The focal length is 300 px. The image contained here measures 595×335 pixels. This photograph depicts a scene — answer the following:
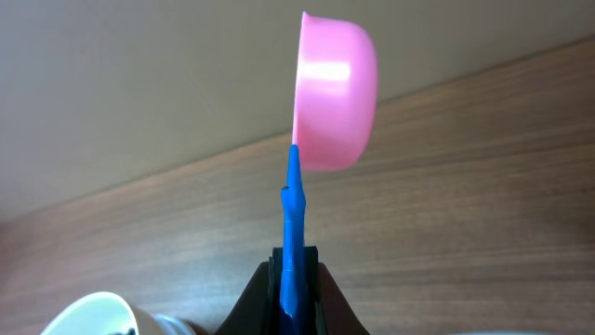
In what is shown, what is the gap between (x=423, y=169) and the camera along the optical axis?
0.333m

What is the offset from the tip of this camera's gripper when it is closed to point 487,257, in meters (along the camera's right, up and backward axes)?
(0.169, -0.044, -0.167)

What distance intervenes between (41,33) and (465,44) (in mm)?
491

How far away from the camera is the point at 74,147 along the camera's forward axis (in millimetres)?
508

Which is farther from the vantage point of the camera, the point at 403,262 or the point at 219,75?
the point at 219,75

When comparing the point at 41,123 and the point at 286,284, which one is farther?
the point at 41,123

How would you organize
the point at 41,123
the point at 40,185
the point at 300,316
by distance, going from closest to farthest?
the point at 300,316 < the point at 41,123 < the point at 40,185

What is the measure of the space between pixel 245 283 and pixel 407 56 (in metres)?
0.332

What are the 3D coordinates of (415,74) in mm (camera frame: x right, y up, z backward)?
(154, 117, -382)

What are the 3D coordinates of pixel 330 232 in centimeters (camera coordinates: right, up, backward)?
(4.1, -7.4, -34.0)

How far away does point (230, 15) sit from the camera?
1.068 ft

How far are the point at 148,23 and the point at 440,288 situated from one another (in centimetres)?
40.2

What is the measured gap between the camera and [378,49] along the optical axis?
0.357 meters

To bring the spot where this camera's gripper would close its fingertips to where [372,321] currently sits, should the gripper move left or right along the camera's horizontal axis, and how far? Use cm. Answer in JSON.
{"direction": "right", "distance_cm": 7.1}

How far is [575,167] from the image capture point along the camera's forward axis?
26.9 cm

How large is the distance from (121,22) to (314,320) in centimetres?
38.3

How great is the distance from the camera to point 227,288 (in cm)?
35.9

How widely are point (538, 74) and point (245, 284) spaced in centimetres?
40.8

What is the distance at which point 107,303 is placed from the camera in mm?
301

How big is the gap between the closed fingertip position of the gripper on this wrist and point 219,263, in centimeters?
31.7

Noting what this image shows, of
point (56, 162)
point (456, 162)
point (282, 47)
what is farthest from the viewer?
point (56, 162)

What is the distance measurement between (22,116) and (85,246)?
236 mm

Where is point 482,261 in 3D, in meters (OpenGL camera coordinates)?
(0.165, -0.082, -0.261)

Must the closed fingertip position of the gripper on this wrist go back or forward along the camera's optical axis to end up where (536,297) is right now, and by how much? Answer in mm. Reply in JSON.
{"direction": "forward", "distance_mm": 138}

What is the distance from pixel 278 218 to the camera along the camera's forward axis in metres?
0.382

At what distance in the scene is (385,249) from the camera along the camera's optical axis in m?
0.303

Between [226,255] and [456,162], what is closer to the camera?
[456,162]
